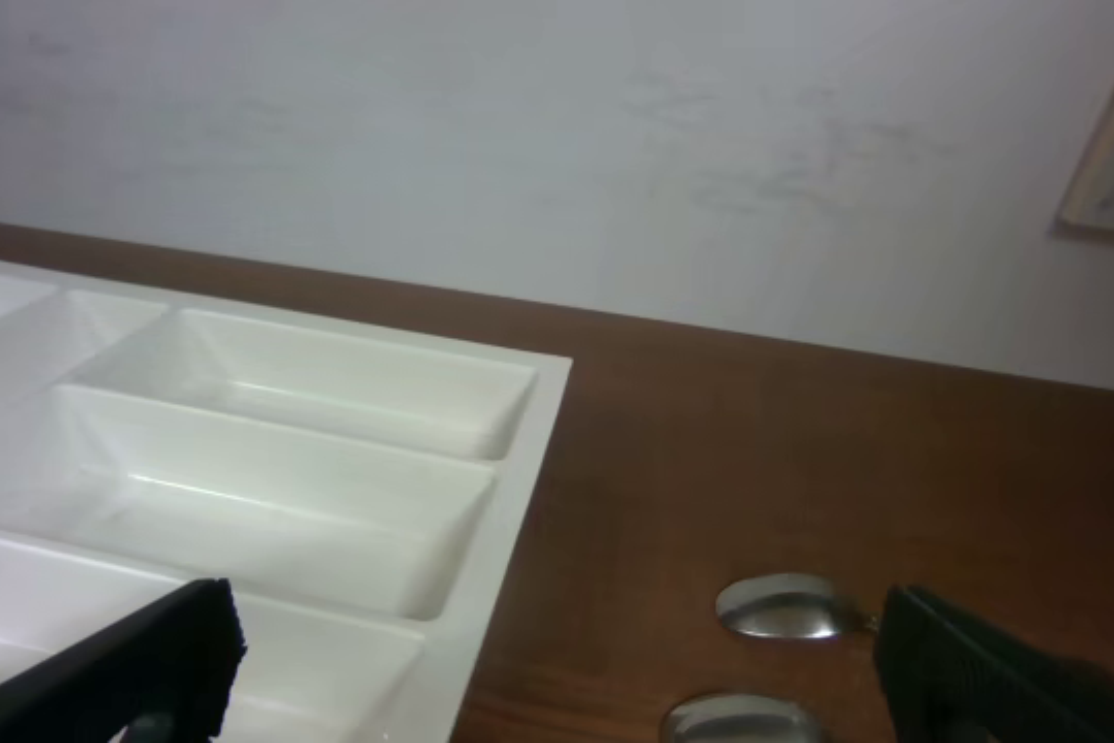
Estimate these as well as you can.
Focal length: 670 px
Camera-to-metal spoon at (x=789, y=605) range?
328 mm.
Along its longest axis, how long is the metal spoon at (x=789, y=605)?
71 mm.
